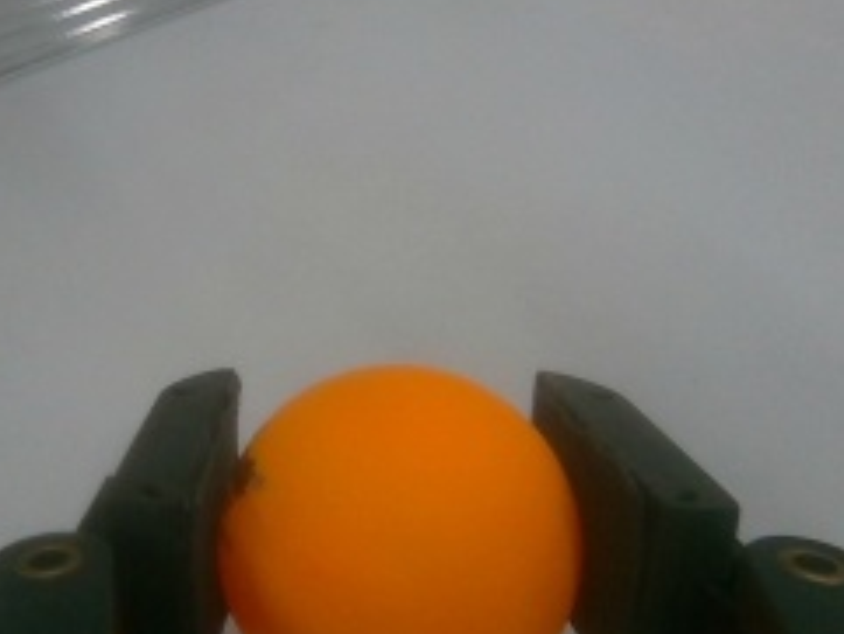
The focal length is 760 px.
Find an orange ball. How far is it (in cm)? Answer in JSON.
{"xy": [400, 548], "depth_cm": 6.4}
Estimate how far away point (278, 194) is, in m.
0.174
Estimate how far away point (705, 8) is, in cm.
21.1
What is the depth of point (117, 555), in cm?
6.8
